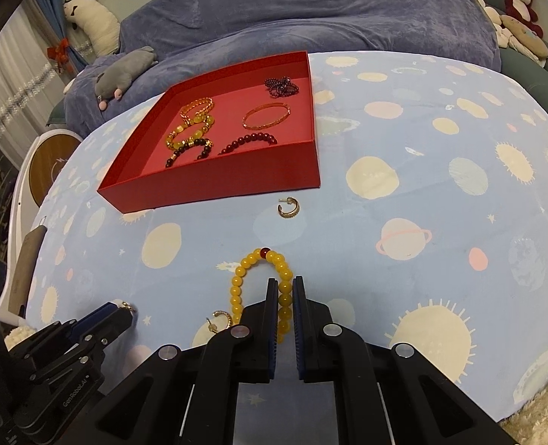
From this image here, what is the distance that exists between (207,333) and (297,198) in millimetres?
127

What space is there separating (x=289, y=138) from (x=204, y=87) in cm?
22.0

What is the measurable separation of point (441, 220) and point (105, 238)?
13.86 inches

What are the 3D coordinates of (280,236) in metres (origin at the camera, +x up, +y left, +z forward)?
(-0.011, -0.005, 0.177)

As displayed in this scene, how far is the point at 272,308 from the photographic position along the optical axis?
0.091 meters

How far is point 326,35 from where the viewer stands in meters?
0.641

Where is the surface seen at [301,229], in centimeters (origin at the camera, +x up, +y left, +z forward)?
(-0.5, -2.1, 17.5)

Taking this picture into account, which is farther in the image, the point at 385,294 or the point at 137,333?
the point at 137,333

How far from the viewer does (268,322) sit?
0.268 ft

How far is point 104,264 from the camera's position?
0.697 ft

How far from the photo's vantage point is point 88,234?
253mm

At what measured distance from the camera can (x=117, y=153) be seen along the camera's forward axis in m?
0.359

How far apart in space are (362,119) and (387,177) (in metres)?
0.092

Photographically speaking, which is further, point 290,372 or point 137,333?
point 137,333

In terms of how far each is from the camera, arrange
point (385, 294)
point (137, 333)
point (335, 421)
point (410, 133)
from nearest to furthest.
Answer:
1. point (335, 421)
2. point (385, 294)
3. point (137, 333)
4. point (410, 133)

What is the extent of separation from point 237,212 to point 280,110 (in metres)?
0.157

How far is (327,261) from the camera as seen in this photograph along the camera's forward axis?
0.157m

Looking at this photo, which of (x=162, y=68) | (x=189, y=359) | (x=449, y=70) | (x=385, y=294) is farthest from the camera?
(x=162, y=68)

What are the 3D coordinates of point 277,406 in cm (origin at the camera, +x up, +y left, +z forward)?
(-11.3, -0.1, 11.2)

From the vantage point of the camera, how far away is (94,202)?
290mm

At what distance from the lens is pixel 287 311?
13.7cm

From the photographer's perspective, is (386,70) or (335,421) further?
(386,70)

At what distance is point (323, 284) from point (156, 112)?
34.3 centimetres
